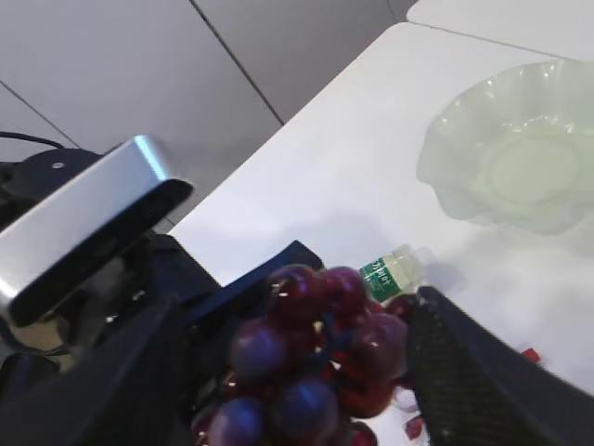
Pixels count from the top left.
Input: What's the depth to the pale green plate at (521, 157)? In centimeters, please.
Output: Estimated at 51.7 cm.
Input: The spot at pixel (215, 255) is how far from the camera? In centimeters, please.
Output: 70.7 cm.
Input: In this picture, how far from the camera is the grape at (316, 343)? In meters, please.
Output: Estimated at 0.144 m.
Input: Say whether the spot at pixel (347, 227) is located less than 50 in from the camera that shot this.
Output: Yes.
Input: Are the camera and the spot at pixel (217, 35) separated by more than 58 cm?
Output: Yes.
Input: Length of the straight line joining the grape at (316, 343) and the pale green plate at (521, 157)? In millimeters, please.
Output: Just about 458 mm.
